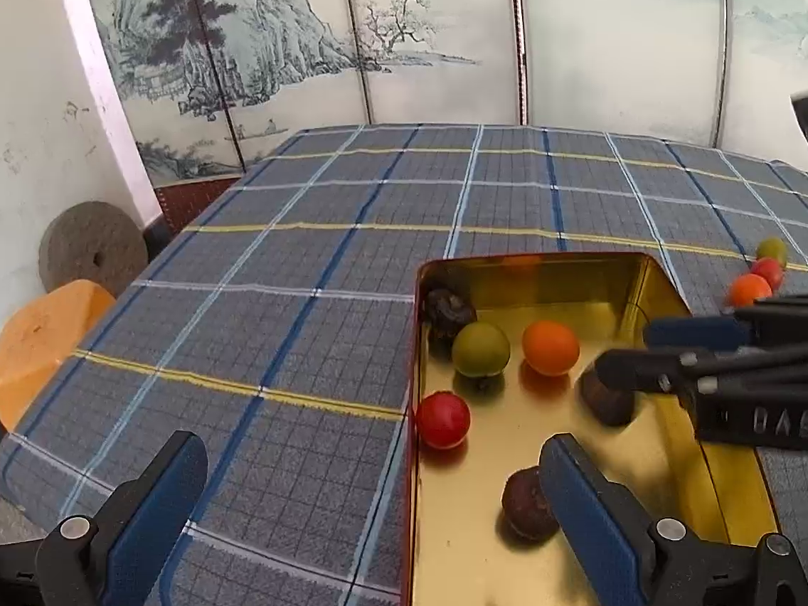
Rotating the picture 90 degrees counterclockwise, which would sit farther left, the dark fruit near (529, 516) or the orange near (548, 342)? the orange
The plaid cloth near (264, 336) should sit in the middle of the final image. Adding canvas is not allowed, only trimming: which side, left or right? right
